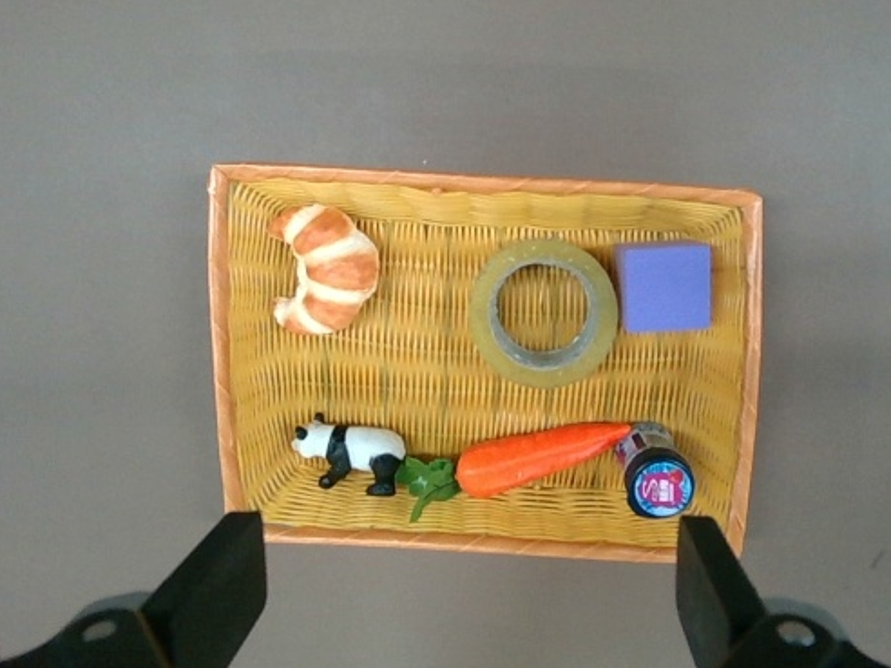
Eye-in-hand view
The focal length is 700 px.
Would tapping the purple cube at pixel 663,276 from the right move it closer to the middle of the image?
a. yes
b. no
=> a. yes
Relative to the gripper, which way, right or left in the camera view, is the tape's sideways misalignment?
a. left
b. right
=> b. right
